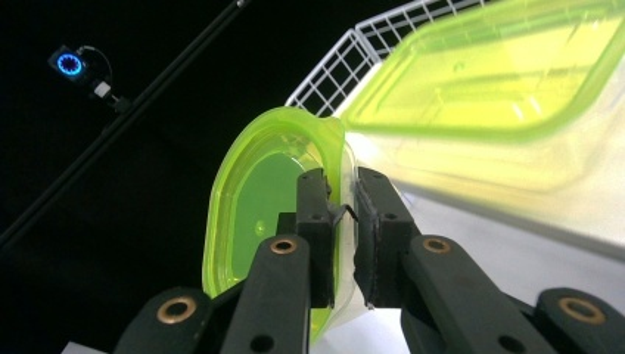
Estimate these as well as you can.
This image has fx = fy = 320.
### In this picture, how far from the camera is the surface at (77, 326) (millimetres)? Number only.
1099

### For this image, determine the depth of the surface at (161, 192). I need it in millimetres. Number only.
1114

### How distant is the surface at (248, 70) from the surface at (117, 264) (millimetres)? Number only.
822

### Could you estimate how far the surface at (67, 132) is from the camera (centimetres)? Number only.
96.0

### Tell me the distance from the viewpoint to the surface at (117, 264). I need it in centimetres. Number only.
110.6

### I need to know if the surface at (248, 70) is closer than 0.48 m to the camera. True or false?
false

